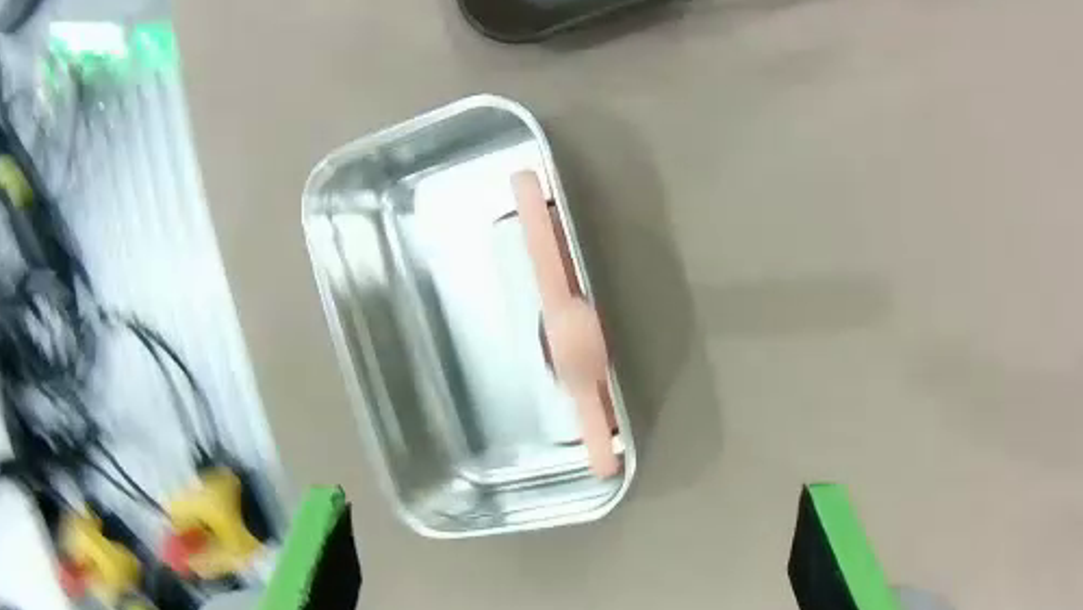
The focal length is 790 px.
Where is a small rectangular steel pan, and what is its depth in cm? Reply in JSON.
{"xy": [463, 315], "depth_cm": 40.0}
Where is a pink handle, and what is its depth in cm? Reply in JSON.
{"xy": [571, 328], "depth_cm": 31.5}
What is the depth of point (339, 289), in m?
0.361
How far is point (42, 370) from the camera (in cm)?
73.2
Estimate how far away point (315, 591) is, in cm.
10.8
